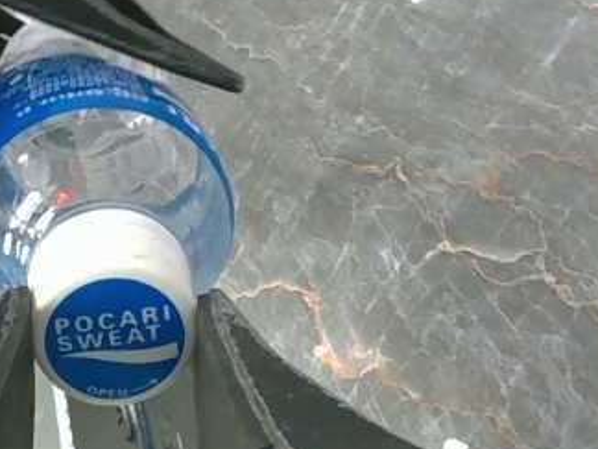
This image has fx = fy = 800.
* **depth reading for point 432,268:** 31 centimeters
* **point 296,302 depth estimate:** 35 centimeters
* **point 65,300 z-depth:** 13 centimeters
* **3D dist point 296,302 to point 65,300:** 23 centimeters
